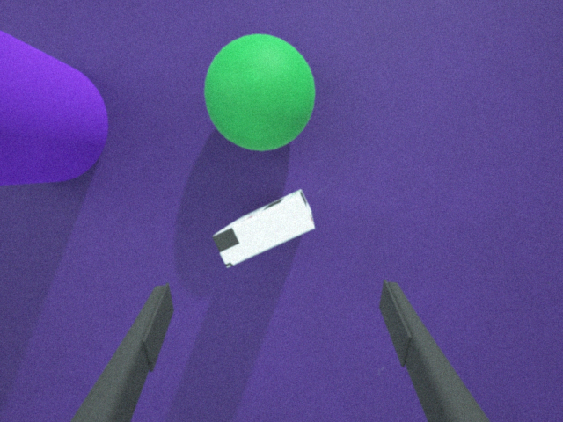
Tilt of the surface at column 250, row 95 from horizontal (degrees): 10 degrees
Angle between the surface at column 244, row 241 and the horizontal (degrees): 0 degrees
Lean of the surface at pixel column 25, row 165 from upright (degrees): 1 degree
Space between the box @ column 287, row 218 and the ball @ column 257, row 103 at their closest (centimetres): 3 centimetres
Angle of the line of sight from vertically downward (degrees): 7 degrees
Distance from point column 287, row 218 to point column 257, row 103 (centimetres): 6 centimetres
